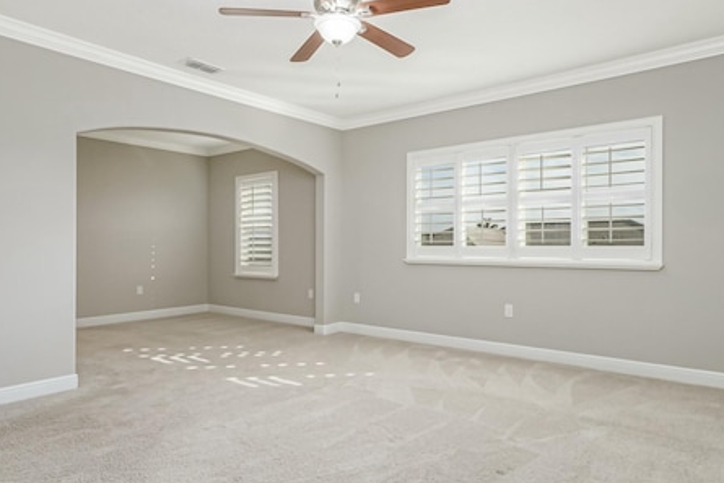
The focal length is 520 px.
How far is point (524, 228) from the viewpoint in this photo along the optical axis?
16.7 ft

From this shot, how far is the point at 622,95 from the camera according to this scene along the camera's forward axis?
450 centimetres

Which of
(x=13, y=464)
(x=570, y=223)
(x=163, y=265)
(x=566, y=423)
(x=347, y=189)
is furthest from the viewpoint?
(x=163, y=265)

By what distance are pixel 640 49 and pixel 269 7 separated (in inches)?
117

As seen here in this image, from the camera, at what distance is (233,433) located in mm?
3120

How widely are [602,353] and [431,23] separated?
3.17 metres

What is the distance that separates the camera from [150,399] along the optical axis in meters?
3.78

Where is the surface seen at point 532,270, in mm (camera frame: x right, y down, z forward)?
(1653, 283, 5036)

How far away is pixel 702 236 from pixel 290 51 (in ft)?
11.8

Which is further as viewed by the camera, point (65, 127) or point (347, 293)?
point (347, 293)

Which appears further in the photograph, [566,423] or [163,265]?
[163,265]

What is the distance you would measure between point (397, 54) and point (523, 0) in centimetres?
90

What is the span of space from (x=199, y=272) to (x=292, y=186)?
91.4 inches

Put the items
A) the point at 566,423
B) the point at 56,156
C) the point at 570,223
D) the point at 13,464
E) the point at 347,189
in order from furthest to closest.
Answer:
the point at 347,189 > the point at 570,223 > the point at 56,156 > the point at 566,423 > the point at 13,464

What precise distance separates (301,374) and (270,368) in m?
0.38

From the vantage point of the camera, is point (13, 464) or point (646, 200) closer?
point (13, 464)

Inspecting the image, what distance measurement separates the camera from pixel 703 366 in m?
4.11

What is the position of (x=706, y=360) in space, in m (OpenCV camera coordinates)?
(2.71, 0.93, 4.10)

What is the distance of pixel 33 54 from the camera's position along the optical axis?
378cm

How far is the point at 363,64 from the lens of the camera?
14.7ft

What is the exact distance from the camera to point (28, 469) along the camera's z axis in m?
2.60

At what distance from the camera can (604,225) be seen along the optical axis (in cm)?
462

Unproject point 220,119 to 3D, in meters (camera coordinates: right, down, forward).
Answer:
(-1.41, -1.21, 5.12)
